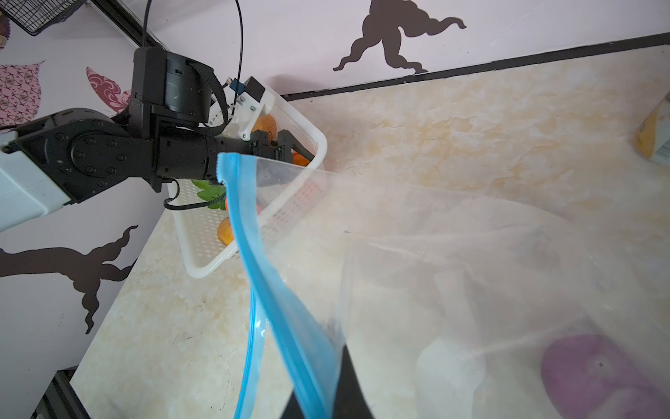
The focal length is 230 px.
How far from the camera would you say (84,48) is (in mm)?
526

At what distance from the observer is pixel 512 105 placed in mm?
341

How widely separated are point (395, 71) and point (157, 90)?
42.6cm

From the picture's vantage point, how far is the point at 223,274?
442mm

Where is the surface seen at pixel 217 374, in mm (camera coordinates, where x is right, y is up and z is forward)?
(-163, -252, 359)

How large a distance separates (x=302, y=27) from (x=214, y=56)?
0.279m

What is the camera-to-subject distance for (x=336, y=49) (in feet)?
1.620

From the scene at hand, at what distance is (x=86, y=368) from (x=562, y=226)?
85.1 cm

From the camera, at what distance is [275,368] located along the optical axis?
0.325m

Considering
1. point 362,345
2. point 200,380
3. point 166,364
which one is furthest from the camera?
point 166,364

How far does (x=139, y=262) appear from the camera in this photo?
57.3 cm

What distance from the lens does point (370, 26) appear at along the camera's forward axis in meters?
0.437

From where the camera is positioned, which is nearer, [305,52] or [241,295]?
[241,295]

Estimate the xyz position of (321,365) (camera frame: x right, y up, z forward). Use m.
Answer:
(-0.001, -0.046, 0.070)

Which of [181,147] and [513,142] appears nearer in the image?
[181,147]

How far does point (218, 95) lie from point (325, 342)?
10.97 inches

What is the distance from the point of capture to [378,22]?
426 mm
